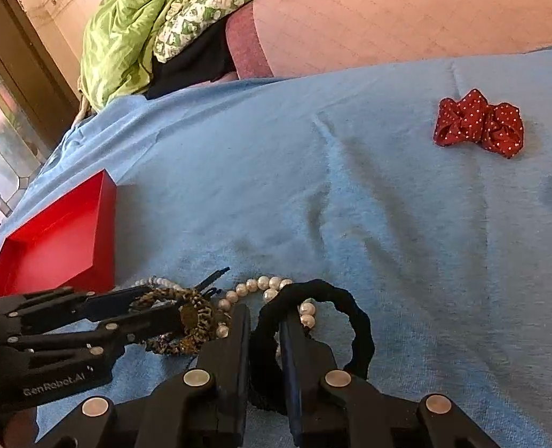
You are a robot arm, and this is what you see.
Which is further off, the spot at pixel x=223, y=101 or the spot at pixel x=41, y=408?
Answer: spot at pixel x=223, y=101
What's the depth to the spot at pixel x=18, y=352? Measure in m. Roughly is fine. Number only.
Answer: 0.12
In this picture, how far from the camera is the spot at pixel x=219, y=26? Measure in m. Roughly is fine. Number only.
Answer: 0.61
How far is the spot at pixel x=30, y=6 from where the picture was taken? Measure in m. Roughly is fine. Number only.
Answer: 0.82
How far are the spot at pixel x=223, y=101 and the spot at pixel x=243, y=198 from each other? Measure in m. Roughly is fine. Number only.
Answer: 0.31
